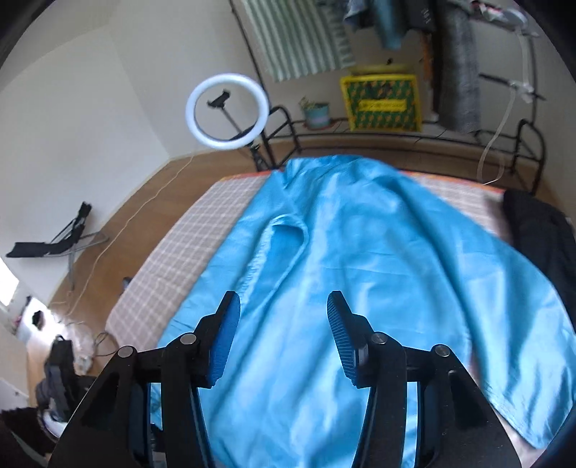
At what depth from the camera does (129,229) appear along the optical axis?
153.9cm

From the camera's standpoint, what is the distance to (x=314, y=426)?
186mm

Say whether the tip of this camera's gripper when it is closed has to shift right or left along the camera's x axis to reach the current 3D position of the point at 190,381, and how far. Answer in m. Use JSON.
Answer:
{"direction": "left", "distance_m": 0.032}

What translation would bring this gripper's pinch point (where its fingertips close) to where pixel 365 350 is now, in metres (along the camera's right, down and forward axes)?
(0.028, 0.002, -0.062)

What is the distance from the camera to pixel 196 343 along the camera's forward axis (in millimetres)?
73

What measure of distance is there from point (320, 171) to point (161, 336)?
20.22 inches

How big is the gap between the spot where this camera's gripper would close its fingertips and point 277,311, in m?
0.20

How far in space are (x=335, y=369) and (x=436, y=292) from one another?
169 mm

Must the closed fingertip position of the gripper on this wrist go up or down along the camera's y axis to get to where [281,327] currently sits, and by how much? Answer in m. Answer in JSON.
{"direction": "down", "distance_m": 0.085}

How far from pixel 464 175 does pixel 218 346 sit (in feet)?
3.96

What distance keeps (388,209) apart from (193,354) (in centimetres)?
39.5

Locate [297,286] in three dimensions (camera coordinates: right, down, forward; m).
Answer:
(0.022, 0.070, 0.333)

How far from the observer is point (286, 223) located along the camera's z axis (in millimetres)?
411

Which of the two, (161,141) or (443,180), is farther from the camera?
(161,141)

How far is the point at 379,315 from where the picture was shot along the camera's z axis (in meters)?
0.26

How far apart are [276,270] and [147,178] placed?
272.6cm

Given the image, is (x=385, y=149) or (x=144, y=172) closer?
(x=385, y=149)

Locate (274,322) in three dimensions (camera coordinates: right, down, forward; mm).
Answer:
(-11, 117, 303)

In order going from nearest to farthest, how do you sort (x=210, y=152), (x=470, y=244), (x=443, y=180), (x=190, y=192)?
(x=470, y=244) < (x=443, y=180) < (x=190, y=192) < (x=210, y=152)

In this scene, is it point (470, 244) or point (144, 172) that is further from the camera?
point (144, 172)

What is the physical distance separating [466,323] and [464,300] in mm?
31

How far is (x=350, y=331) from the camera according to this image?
78 mm

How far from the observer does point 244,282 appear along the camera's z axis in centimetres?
35.6

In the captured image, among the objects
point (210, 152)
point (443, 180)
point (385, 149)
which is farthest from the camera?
point (210, 152)

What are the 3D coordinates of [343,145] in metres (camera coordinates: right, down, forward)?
(0.370, -0.576, 1.247)

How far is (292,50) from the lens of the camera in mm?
746

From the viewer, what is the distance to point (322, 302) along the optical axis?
304mm
